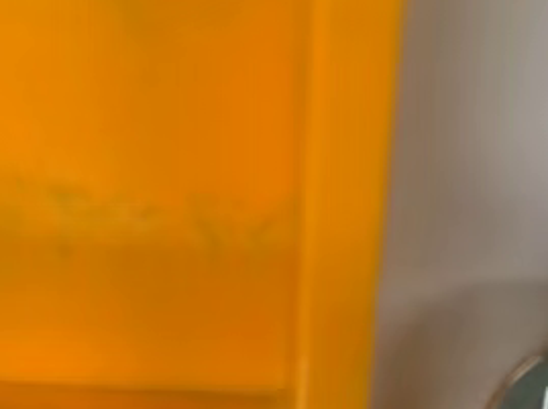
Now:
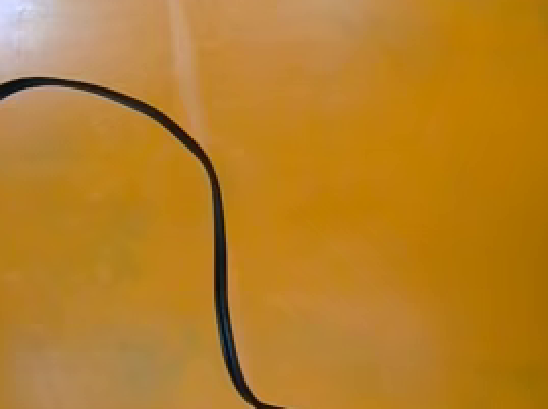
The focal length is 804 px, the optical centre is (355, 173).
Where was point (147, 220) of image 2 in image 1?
out of view
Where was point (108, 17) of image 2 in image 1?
out of view
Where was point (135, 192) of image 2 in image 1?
out of view
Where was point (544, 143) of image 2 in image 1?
out of view
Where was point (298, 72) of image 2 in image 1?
out of view
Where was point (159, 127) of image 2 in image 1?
out of view
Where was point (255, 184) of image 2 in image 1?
out of view
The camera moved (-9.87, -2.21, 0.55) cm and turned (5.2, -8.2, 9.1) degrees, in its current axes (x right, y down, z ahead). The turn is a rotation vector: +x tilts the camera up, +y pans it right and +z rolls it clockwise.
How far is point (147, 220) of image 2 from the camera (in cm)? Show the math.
Match in image 1: out of view, so can't triangulate
Depth ≈ 22.2 cm
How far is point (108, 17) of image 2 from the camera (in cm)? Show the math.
Match in image 1: out of view, so can't triangulate
Depth ≈ 20.5 cm
